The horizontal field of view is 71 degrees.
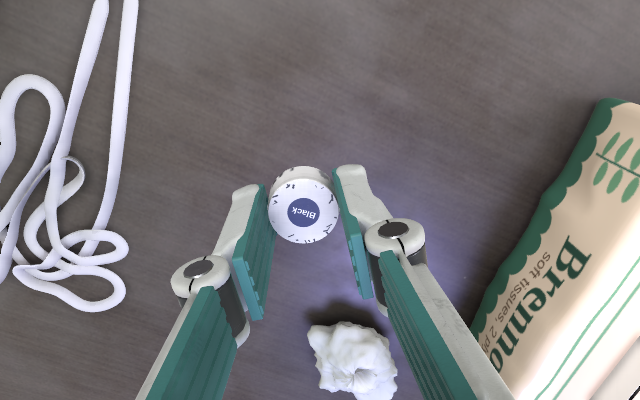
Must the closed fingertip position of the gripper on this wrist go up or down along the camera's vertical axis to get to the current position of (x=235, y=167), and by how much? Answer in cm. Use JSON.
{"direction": "up", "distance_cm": 2.6}

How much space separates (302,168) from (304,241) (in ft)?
0.098

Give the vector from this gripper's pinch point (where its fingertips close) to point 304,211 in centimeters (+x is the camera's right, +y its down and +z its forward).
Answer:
(0.0, -0.4, 0.5)

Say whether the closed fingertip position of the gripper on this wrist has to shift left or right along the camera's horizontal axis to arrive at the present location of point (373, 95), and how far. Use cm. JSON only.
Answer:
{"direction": "right", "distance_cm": 3.3}

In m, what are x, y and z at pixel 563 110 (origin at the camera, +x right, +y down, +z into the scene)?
(0.128, -0.047, 0.234)

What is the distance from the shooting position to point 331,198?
17.5 centimetres

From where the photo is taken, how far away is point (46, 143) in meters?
0.229

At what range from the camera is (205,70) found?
220 mm

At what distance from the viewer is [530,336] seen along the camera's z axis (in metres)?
0.225

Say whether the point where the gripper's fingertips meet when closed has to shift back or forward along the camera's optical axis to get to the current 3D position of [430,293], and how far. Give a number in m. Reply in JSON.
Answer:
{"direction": "back", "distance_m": 0.064}

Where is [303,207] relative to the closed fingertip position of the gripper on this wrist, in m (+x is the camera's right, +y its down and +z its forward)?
(0.000, -0.005, 0.004)

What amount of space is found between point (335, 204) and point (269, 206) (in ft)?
0.085

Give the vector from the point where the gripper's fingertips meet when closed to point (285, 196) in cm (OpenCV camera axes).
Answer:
(-0.7, -0.9, 0.2)

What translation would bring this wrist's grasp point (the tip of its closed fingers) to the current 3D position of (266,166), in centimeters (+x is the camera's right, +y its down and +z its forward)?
(-2.3, -2.6, 6.9)

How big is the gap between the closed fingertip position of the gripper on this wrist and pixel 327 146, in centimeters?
7.6

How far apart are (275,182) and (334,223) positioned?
0.029m

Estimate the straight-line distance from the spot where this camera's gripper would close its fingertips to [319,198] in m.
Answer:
0.011

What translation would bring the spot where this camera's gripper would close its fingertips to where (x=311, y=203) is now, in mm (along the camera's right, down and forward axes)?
(3, -7, 3)

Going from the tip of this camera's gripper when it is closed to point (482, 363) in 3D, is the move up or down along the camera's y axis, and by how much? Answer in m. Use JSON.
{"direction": "down", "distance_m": 0.024}

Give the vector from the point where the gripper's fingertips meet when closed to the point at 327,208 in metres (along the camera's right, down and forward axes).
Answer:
(0.009, -0.005, 0.004)
